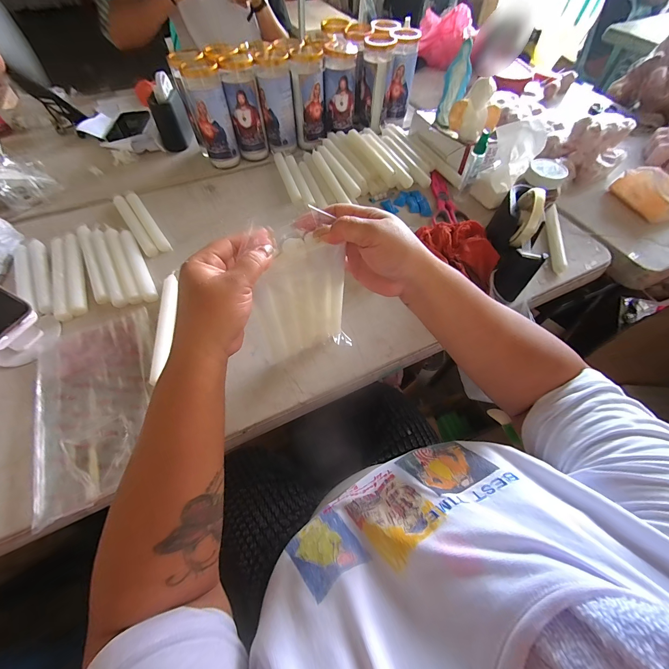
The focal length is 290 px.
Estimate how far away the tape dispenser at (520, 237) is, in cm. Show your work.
Opposite edges: (514, 185), (512, 303)
True size ≈ 19.2 cm
Apparent size = √((514 - 512)² + (303 - 185)²) = 118 px
Distance = focal length × true size / apparent size = 290 × 19.2 / 118 = 47.2 cm
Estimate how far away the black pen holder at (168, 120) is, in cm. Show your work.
Opposite edges: (152, 93), (172, 153)
True size ≈ 15.8 cm
Apparent size = √((172 - 152)² + (153 - 93)²) = 63 px
Distance = focal length × true size / apparent size = 290 × 15.8 / 63 = 72.7 cm
